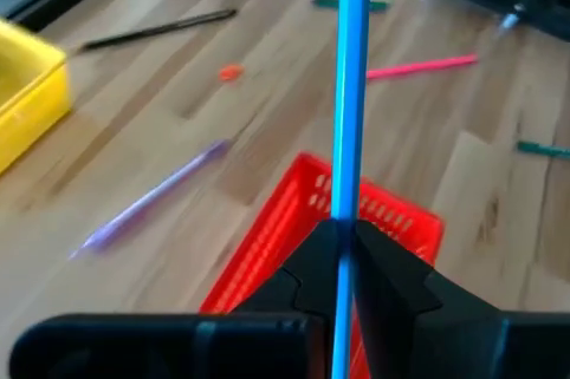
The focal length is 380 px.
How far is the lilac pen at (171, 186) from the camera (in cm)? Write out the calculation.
Physical size ≈ 13.4 cm
Opposite edges: (88, 248), (229, 143)
Size in the image = sqrt((229 - 88)^2 + (248 - 143)^2) = 176 px
Distance = focal length * physical size / size in the image = 380 * 13.4 / 176 = 28.9 cm
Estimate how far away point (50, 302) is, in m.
0.257
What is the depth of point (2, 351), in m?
0.240
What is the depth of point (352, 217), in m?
0.101
